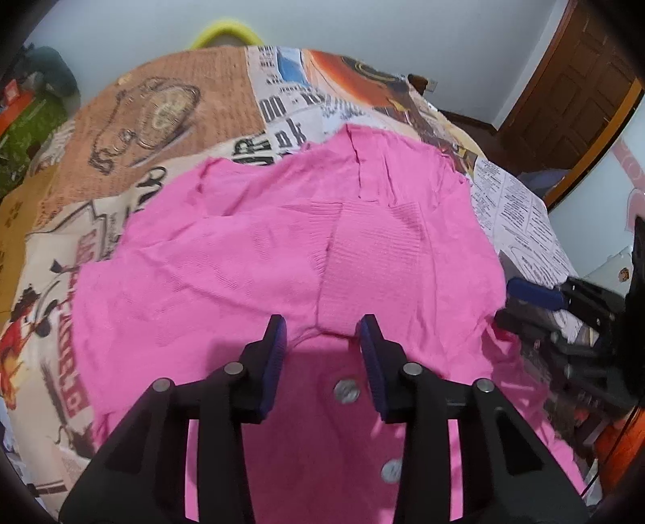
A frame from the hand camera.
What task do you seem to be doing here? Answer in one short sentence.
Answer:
I seem to be handling or folding a pink garment laid on a printed cloth.
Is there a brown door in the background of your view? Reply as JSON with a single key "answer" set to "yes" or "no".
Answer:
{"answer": "yes"}
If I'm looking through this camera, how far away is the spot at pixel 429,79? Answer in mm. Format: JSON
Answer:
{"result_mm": 1206}
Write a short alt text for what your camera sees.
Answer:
Black gripper jaws over a pink garment on a printed cloth
